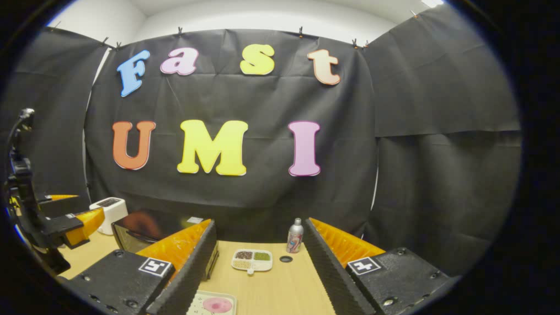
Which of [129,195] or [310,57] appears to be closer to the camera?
[129,195]

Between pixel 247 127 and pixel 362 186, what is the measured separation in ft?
2.31

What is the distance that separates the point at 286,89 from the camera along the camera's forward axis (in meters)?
0.88

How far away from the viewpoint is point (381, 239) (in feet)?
2.38

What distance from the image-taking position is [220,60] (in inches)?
33.31

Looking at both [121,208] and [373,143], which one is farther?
[373,143]

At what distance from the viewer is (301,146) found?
2.789 ft

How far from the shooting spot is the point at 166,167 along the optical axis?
0.76 m

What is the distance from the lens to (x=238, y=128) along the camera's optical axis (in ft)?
2.74

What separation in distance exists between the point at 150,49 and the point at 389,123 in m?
1.60

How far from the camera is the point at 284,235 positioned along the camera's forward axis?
2.731ft

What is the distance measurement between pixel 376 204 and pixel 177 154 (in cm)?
110.5

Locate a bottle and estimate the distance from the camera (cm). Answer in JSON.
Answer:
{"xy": [294, 236], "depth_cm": 66.5}

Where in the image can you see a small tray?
(214, 306)

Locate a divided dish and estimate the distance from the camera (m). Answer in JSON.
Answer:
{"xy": [251, 260], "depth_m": 0.583}

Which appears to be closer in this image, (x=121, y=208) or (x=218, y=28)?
(x=121, y=208)

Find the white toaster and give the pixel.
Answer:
(107, 213)

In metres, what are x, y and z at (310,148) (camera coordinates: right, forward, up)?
(0.153, 0.854, 0.048)

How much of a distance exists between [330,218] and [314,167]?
32.7 centimetres

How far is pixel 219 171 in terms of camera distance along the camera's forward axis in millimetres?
810

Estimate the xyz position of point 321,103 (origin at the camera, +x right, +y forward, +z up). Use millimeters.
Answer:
(232, 886, 321)
